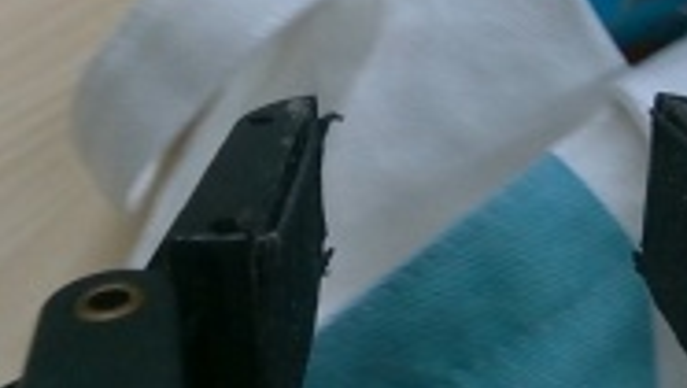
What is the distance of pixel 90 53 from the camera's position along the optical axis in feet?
0.91

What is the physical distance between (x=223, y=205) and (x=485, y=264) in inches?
3.36

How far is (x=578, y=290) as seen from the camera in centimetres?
15.7

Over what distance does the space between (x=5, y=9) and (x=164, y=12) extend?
11.3 centimetres

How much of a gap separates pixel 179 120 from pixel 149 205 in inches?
1.88

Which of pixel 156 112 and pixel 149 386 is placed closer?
pixel 149 386

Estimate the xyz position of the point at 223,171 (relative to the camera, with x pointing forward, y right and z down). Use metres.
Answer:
(0.086, -0.012, -0.002)

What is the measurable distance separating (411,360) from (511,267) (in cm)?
2.7

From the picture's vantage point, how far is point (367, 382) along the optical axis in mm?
163

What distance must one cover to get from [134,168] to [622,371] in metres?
0.13

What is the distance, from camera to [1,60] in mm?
270

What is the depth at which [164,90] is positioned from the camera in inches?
8.00

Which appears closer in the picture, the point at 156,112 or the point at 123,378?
the point at 123,378

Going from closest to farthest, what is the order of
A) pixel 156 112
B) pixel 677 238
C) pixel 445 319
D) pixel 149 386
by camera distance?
pixel 149 386 → pixel 677 238 → pixel 445 319 → pixel 156 112

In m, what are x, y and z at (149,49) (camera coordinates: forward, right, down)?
(0.201, -0.048, -0.036)

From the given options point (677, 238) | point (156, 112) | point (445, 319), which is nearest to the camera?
point (677, 238)

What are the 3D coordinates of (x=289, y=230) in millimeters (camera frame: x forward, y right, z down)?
(80, -5, 3)

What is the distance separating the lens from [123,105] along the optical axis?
0.681 ft

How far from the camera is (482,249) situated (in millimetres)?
155

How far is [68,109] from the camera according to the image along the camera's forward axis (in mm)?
264

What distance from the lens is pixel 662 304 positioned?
9.7 cm
